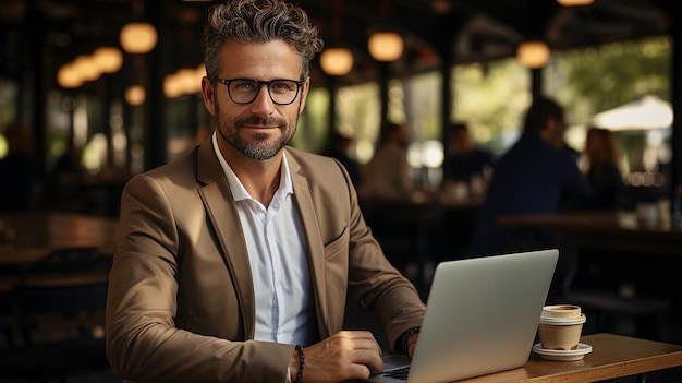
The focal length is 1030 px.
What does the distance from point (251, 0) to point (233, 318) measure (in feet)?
2.30

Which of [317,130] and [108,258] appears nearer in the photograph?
[108,258]

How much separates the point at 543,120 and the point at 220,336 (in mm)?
4332

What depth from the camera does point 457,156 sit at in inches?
456

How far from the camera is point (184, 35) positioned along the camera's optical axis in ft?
63.8

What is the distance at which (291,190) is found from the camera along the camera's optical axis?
2408mm

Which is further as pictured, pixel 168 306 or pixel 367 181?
pixel 367 181

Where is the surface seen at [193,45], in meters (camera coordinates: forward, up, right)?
(21.05, 2.98, -3.01)

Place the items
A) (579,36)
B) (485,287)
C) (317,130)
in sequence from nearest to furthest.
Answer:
(485,287) < (579,36) < (317,130)

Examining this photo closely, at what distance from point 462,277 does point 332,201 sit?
73 centimetres

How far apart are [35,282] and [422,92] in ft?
59.5

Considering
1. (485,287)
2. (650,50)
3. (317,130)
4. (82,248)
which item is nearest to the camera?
(485,287)

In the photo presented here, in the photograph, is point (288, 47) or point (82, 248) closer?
point (288, 47)

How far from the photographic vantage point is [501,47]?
15.5 metres

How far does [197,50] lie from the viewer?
67.6 ft

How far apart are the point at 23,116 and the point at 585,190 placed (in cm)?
1499

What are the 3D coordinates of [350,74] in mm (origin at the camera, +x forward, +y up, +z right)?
(20812, 2351, 187)

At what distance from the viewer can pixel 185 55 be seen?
21.8 meters

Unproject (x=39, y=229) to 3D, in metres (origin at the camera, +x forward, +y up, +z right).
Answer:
(5.88, -0.22, -1.72)

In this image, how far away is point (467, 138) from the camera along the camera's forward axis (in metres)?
11.5

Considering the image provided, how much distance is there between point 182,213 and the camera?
2.19 m

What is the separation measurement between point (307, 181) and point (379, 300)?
1.13 ft

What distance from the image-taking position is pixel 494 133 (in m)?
24.2
